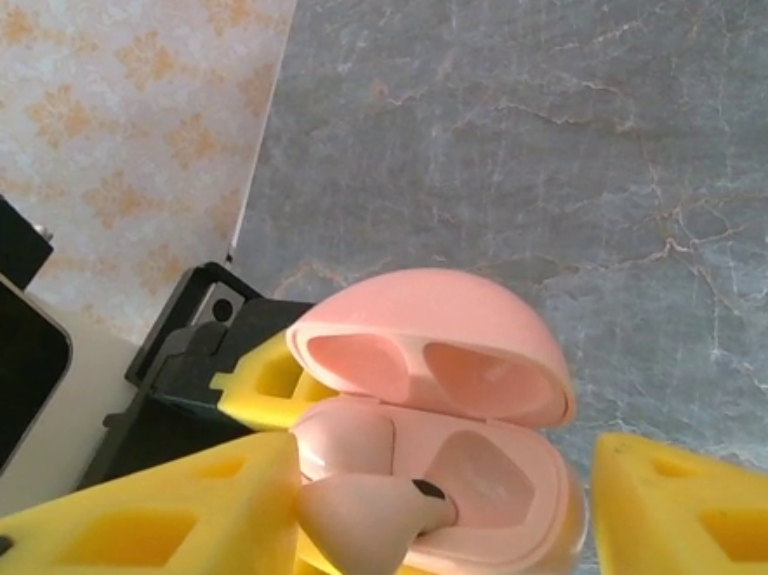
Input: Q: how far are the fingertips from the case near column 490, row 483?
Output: Around 10 mm to the case near column 490, row 483.
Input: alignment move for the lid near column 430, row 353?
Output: The move is 3 mm to the left and 9 mm up.
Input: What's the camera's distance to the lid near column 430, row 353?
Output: About 101 mm.
